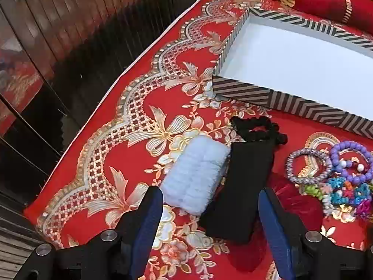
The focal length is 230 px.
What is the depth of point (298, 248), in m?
0.071
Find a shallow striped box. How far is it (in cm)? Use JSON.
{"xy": [313, 111], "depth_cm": 27.0}
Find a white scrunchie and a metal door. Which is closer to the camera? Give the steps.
White scrunchie: at (194, 178), depth ≈ 21.8 cm
Metal door: at (45, 7), depth ≈ 24.8 cm
Depths: 21.8 < 24.8
Closer: white scrunchie
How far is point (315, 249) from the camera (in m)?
0.068
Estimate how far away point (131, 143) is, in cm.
28.5
